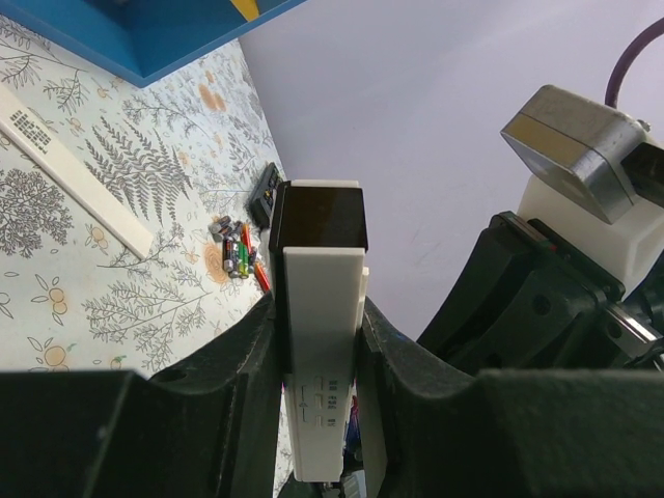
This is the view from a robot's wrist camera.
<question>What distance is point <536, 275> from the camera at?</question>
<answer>0.157 m.</answer>
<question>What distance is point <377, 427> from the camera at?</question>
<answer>0.076 m.</answer>
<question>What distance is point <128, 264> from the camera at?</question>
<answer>0.306 m.</answer>
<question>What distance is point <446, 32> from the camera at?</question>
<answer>0.758 m.</answer>
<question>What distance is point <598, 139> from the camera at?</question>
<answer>0.125 m.</answer>
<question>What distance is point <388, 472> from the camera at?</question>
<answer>0.070 m.</answer>
